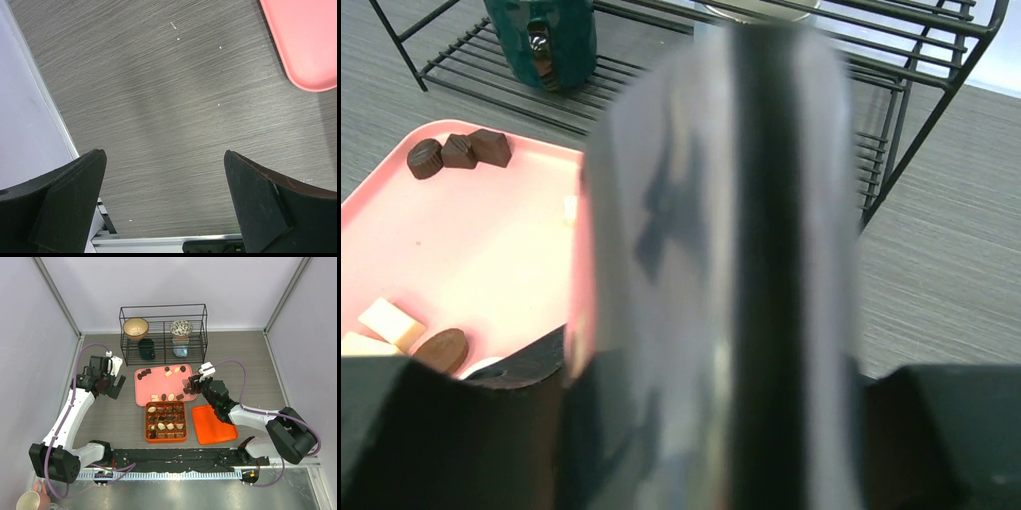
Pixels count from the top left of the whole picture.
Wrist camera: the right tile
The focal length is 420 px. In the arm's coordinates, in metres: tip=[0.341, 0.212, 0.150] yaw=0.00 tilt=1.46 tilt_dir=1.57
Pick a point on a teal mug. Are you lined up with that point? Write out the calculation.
Teal mug: at (543, 38)
Going straight down, the gripper lands at: (676, 399)
Gap right in the image ≈ -0.102 m
Gap up in the image ≈ 0.240 m
Image right, in the arm's axes = (cos(yaw), sin(yaw)) = (cos(0.00), sin(0.00)) = (1.000, 0.000)
Image up, in the arm's axes = (-sin(yaw), cos(yaw)) = (0.000, 1.000)
Move = gap right * image right + gap up * image up = -0.102 * (1.000, 0.000) + 0.240 * (0.000, 1.000) = (-0.102, 0.240) m
Goal = tip + move = (0.341, 0.212) + (-0.102, 0.240) = (0.239, 0.452) m
Distance to move = sqrt((-0.102)^2 + 0.240^2) = 0.261 m
Lined up (within 0.02 m)? 0.261 >= 0.02, so no
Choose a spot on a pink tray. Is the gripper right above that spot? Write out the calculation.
Pink tray: at (490, 234)
Going straight down, the gripper lands at: (676, 399)
Gap right in the image ≈ -0.142 m
Gap up in the image ≈ 0.119 m
Image right, in the arm's axes = (cos(yaw), sin(yaw)) = (cos(0.00), sin(0.00)) = (1.000, 0.000)
Image up, in the arm's axes = (-sin(yaw), cos(yaw)) = (0.000, 1.000)
Move = gap right * image right + gap up * image up = -0.142 * (1.000, 0.000) + 0.119 * (0.000, 1.000) = (-0.142, 0.119) m
Goal = tip + move = (0.341, 0.212) + (-0.142, 0.119) = (0.199, 0.331) m
Distance to move = sqrt((-0.142)^2 + 0.119^2) = 0.185 m
Lined up (within 0.02 m)? 0.185 >= 0.02, so no
